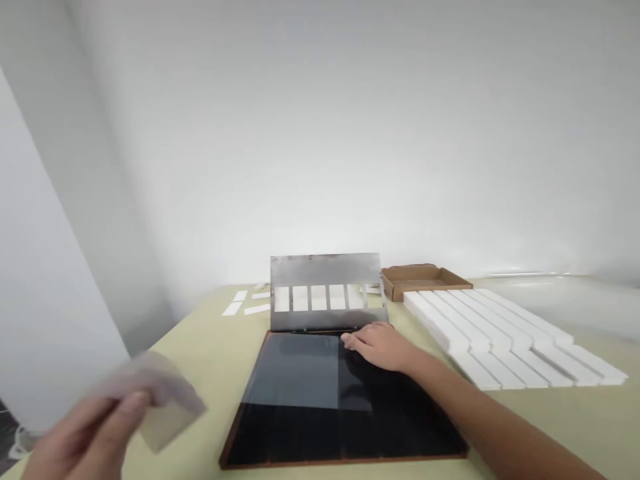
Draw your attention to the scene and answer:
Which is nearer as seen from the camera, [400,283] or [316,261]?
[316,261]

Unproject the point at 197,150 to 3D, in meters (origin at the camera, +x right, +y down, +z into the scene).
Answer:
(-0.467, -0.456, 0.806)

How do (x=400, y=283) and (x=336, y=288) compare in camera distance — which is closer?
(x=336, y=288)

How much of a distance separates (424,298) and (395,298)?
9.1 cm

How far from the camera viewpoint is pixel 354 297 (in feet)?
1.73

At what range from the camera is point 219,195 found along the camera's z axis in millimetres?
883

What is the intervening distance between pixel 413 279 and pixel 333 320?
1.425 feet

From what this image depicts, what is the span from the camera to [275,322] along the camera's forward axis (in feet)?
1.70

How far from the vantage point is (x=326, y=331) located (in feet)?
1.66

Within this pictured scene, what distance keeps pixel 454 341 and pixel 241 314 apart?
0.54 meters

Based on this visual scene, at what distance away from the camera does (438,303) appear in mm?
569

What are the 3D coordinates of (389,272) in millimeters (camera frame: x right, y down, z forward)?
(257, 161, 778)

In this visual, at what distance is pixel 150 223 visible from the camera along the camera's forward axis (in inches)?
27.94

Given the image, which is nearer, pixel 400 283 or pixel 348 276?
pixel 348 276

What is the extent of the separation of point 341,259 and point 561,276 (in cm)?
91.6

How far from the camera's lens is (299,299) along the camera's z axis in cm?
53.0

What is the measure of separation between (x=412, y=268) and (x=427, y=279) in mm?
104

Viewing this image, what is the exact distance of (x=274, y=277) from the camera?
21.54 inches

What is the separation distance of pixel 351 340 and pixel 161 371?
283 mm

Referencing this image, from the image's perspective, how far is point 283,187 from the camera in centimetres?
110.7

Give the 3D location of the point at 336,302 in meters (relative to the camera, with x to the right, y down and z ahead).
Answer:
(0.041, 0.206, 0.528)
